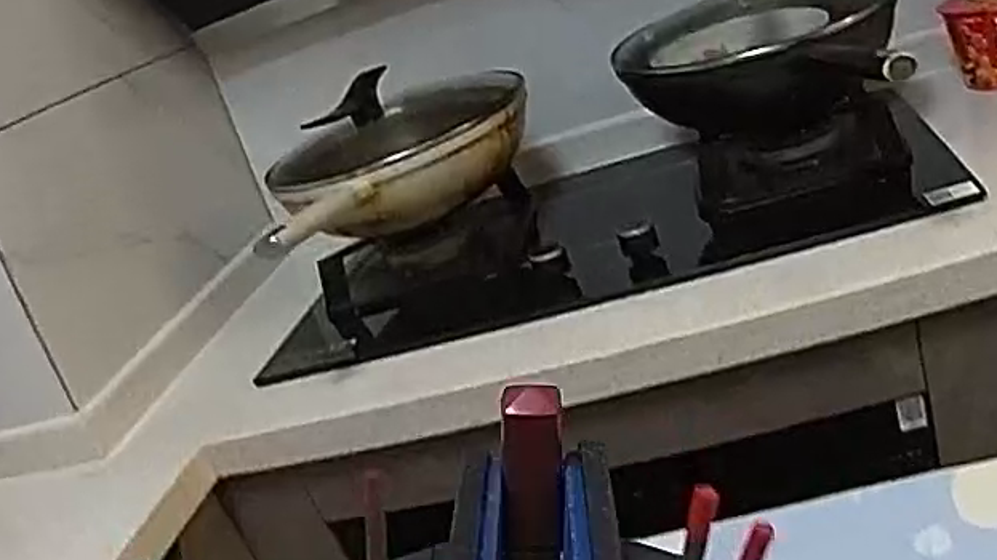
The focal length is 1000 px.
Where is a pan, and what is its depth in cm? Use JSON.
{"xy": [767, 58], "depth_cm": 91.5}
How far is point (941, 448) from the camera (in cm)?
83.7
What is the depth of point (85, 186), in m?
1.059
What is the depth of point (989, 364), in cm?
79.9
